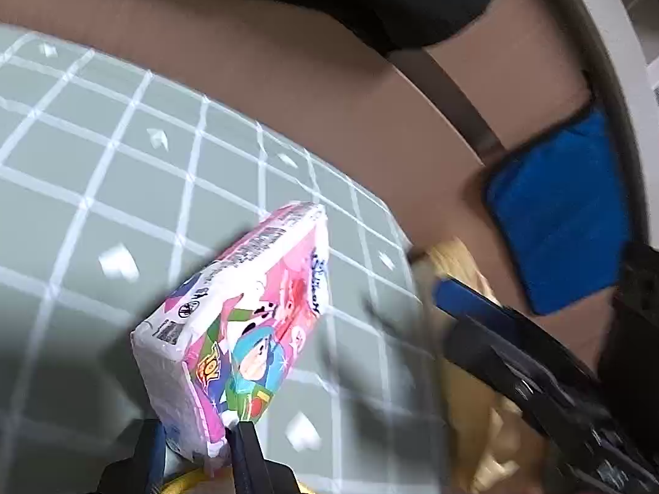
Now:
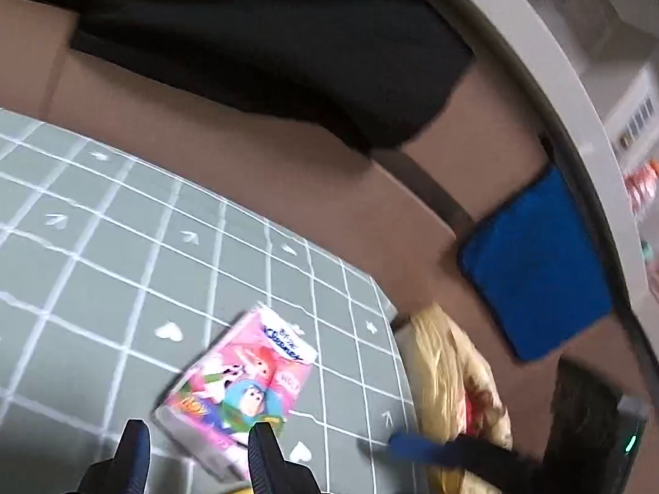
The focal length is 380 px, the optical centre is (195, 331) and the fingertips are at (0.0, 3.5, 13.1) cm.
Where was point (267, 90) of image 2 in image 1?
out of view
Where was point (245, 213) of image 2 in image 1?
[232, 114]
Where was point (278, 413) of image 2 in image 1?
[274, 383]
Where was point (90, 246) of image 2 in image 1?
[16, 152]
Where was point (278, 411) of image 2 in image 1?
[275, 379]
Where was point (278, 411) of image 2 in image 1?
[275, 380]
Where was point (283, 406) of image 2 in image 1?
[282, 371]
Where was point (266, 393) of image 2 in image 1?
[273, 351]
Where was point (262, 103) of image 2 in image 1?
out of view
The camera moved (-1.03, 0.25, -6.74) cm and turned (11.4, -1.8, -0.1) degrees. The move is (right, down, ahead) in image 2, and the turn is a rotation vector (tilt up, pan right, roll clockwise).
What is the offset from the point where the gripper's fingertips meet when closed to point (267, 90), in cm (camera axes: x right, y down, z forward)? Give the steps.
Same point in image 1: out of view, so can't triangulate
Estimated depth ≈ 25.7 cm
Right of the camera ≈ 5.8 cm
Down from the camera ≈ -19.4 cm
Offset = (right, down, depth) − fingertips = (5.8, -19.4, 25.7) − (0.0, 3.5, 13.1) = (5.8, -22.9, 12.6) cm
Between the fingers? no
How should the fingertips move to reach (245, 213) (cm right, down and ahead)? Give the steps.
Same point in image 1: (232, 114)
Lens distortion: too large to triangulate
Estimated depth ≈ 34.5 cm
Right of the camera ≈ 4.7 cm
Down from the camera ≈ -11.2 cm
Offset = (right, down, depth) − fingertips = (4.7, -11.2, 34.5) − (0.0, 3.5, 13.1) = (4.7, -14.7, 21.4) cm
Between the fingers? no
